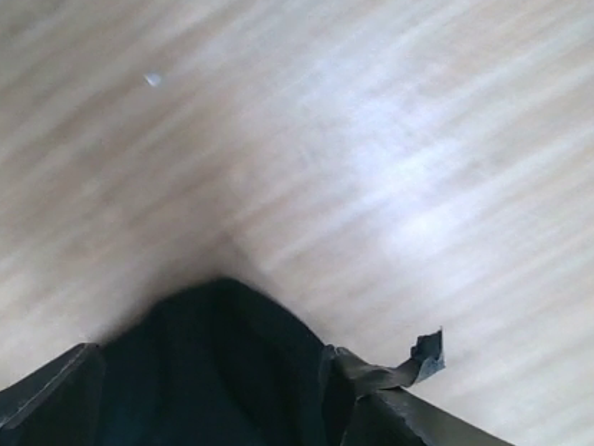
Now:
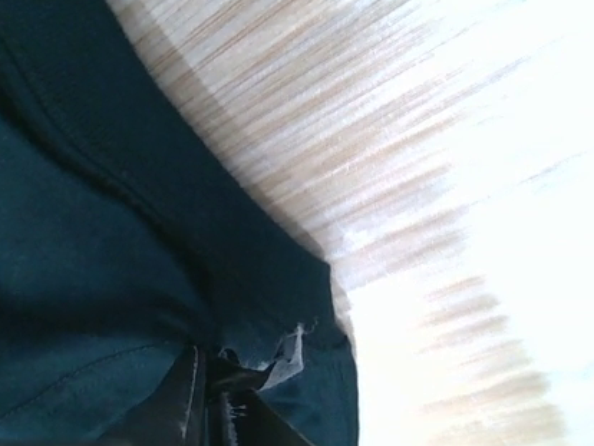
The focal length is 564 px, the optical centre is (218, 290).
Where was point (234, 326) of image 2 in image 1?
moved
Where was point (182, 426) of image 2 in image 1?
on the gripper
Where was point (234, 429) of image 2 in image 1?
on the gripper
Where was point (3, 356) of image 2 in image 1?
out of view
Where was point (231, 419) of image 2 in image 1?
on the gripper
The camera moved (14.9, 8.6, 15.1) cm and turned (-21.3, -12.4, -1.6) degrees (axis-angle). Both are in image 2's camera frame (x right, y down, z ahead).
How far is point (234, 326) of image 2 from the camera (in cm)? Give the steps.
Same point in image 1: it moved, so can't triangulate
Estimated depth ≈ 15.1 cm
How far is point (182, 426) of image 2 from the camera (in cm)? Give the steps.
Same point in image 1: it moves with the camera, so can't triangulate
Estimated depth ≈ 9.1 cm
